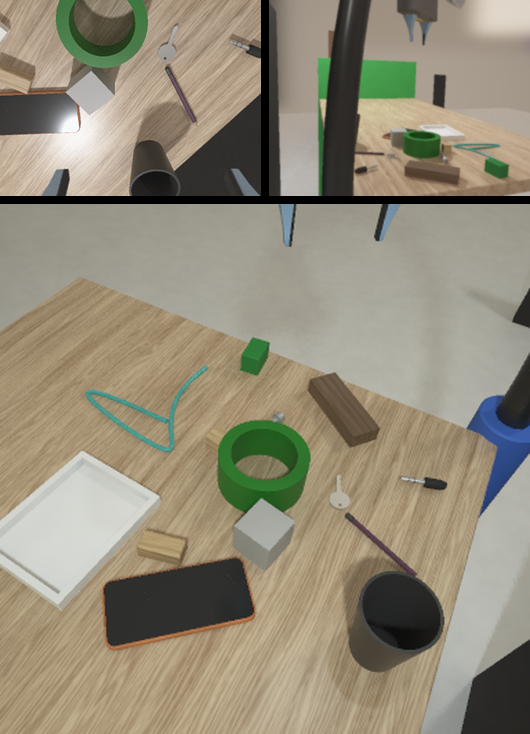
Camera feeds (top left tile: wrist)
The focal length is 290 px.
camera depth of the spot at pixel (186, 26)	39.5 centimeters
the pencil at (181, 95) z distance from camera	42.9 centimeters
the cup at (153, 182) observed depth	45.1 centimeters
